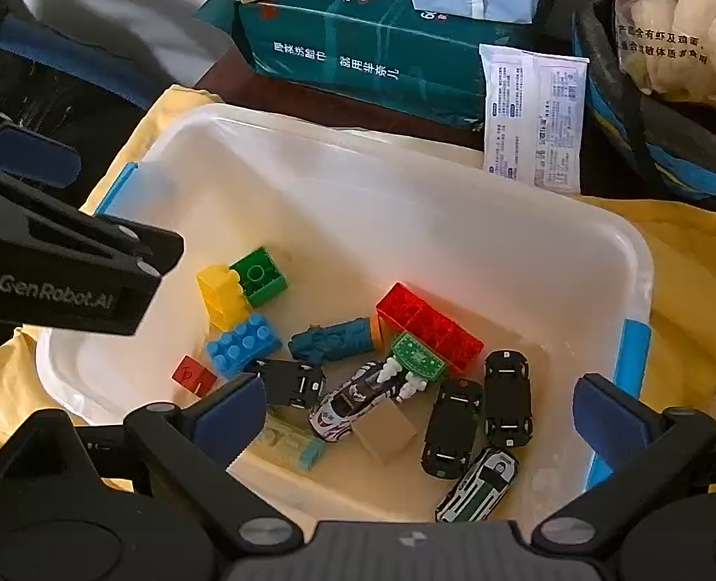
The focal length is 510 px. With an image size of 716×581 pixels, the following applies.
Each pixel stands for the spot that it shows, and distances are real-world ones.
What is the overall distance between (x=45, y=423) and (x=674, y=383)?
365 mm

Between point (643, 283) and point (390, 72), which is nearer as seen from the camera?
point (643, 283)

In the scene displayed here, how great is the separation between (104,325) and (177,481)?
0.06 metres

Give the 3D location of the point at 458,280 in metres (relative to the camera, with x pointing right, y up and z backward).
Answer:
(0.064, 0.006, -0.324)

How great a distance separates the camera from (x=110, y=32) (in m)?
0.90

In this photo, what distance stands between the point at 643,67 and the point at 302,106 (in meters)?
0.32

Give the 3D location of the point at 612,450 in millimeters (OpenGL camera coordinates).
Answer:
(56, -37, -102)

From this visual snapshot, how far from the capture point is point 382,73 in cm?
43.2

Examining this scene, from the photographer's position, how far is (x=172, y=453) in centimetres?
7.6

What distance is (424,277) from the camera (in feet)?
1.12

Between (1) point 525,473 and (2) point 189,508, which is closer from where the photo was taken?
(2) point 189,508

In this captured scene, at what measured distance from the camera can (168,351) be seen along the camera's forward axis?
1.128 ft

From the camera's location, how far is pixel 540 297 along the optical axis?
11.73 inches

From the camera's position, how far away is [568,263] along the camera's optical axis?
258 mm

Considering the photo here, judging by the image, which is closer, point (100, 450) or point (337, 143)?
point (100, 450)

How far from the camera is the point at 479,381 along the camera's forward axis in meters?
0.34

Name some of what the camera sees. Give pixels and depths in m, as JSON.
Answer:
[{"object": "white container", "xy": [565, 225], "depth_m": 0.237}]

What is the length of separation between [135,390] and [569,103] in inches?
14.48
